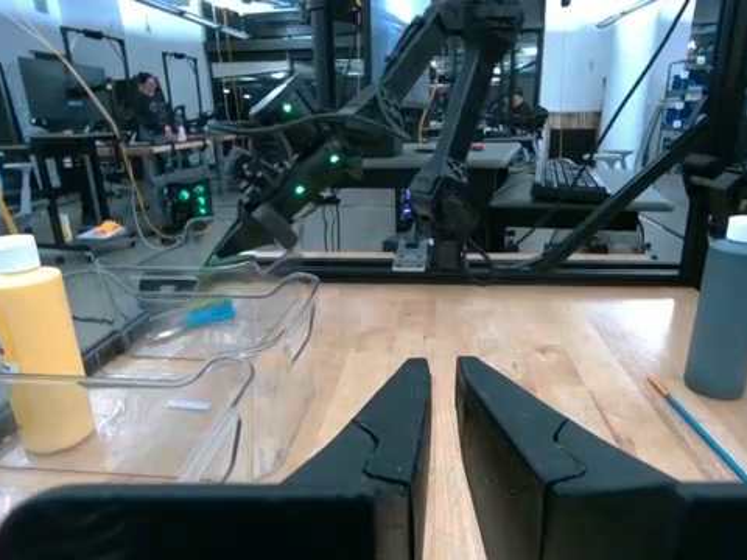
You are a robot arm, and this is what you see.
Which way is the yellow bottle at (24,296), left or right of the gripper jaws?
Left.

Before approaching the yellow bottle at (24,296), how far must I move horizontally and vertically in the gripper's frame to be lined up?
Move the gripper 27.4cm to the left and 7.5cm down.

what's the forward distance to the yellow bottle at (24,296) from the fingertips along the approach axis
Estimated 23.7cm.

